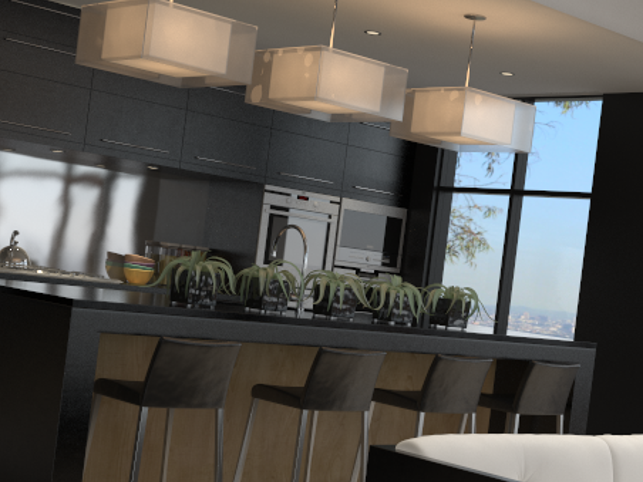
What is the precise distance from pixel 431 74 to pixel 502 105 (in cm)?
233

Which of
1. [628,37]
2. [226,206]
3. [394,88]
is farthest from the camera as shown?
[226,206]

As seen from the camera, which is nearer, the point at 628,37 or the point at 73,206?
the point at 628,37

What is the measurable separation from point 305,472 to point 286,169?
3664 mm

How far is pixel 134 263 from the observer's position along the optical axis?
9029 millimetres

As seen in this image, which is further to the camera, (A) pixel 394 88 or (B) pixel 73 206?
(B) pixel 73 206

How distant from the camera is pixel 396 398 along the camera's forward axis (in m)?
5.95

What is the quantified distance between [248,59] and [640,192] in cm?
371

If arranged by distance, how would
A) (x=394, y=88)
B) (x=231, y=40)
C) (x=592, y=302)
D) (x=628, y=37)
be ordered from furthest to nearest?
(x=592, y=302)
(x=628, y=37)
(x=394, y=88)
(x=231, y=40)

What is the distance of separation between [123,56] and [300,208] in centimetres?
410

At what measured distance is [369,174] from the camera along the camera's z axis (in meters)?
9.70

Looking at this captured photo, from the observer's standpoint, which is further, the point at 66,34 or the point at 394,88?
the point at 66,34

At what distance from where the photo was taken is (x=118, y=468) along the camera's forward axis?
5.54 m

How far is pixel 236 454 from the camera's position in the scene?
5.93 metres

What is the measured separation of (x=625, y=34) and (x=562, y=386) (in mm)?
1929

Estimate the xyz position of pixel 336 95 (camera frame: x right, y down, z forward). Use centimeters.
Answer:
(7, -67, 582)

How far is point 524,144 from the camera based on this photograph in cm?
665

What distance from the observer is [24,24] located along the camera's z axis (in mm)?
7883

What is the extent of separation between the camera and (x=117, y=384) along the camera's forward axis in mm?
5031

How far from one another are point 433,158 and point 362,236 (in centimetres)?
85

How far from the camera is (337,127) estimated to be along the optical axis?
9477mm

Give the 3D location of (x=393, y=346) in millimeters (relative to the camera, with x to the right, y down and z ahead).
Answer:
(330, 482, 5732)

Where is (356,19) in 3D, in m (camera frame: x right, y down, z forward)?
(0.21, -1.27, 7.26)
